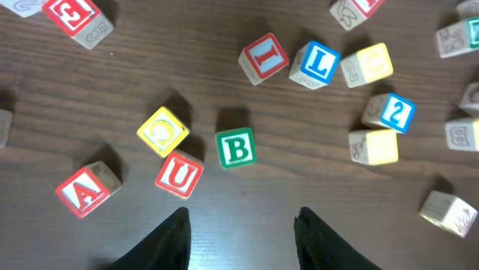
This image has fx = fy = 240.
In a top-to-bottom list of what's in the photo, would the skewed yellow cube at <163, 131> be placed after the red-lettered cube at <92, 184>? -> no
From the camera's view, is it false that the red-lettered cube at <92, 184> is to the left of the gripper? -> no
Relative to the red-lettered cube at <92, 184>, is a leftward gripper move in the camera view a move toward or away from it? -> toward
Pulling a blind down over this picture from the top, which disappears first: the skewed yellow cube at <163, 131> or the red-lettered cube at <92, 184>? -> the skewed yellow cube
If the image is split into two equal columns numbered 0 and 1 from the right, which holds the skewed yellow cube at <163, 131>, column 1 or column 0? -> column 1
